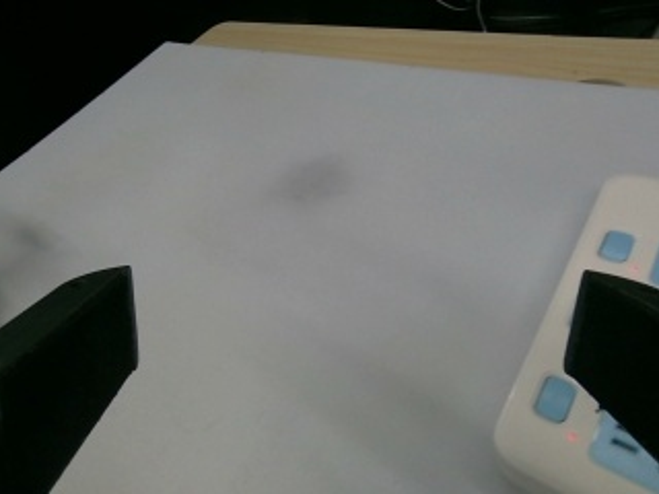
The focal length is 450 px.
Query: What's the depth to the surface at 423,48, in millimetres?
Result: The camera is 437 millimetres from the surface at 423,48.
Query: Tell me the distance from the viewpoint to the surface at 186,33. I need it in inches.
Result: Its depth is about 32.7 inches.
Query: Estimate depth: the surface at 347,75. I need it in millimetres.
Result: Estimated at 432 millimetres.
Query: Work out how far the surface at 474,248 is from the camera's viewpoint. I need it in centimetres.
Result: Estimated at 27.1 centimetres.
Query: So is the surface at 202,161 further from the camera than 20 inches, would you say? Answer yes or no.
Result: No
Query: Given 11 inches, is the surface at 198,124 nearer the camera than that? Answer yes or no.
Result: No
